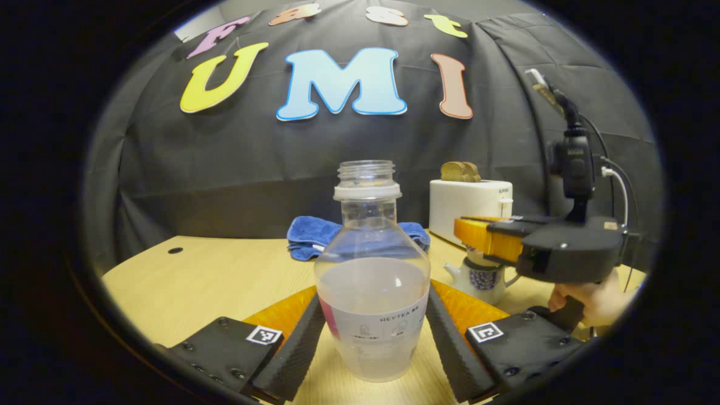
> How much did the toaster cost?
The photo can't tell us that.
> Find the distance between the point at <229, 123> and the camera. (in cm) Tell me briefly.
In camera coordinates, the point at <229, 123> has a depth of 45.0 cm.
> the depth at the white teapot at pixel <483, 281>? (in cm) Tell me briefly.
In camera coordinates, the white teapot at pixel <483, 281> has a depth of 19.9 cm.
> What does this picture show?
A fisheye view of a light wooden table with a clear plastic bottle between two gripper fingers, a blue cloth, a toaster with bread, a teapot and another hand-held gripper, in front of a dark backdrop with colourful letters.
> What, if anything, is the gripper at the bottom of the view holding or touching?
It appears to be holding a clear plastic bottle between its fingers.
